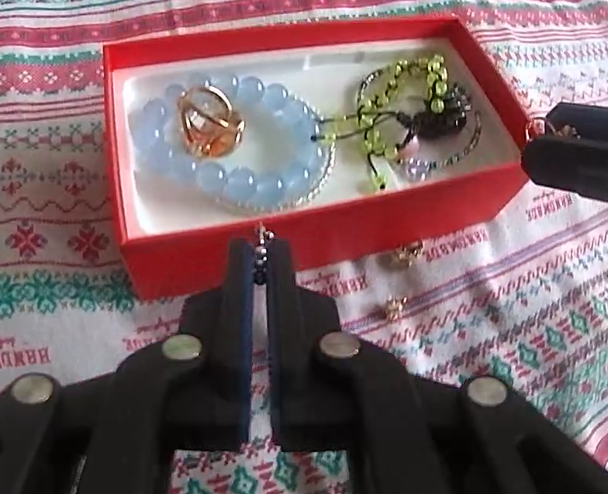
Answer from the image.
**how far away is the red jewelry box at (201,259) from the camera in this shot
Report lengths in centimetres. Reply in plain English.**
The red jewelry box at (201,259) sits 17 cm from the camera.

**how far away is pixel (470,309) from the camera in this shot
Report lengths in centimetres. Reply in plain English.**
Pixel (470,309) sits 22 cm from the camera.

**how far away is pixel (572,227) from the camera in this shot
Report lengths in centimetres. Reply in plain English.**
Pixel (572,227) sits 25 cm from the camera.

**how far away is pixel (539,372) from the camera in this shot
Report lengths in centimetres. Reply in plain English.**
Pixel (539,372) sits 20 cm from the camera.

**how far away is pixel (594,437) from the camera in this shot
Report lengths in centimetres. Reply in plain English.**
Pixel (594,437) sits 18 cm from the camera.

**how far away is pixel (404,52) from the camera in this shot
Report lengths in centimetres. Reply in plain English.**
Pixel (404,52) sits 22 cm from the camera.

